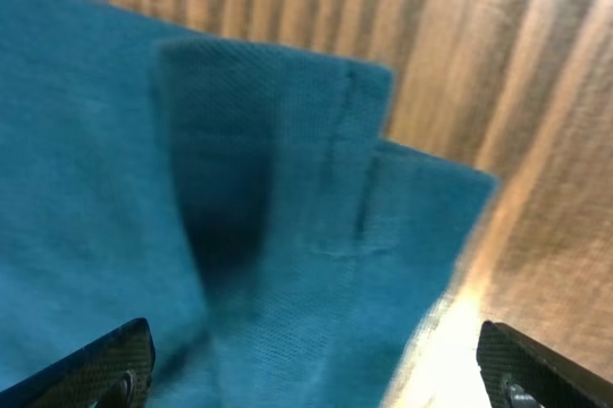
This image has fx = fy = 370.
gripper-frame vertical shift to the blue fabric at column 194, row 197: 3.0 centimeters up
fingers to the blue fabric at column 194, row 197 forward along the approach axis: 2.1 centimeters
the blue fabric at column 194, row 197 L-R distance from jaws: 3.6 centimeters to the left
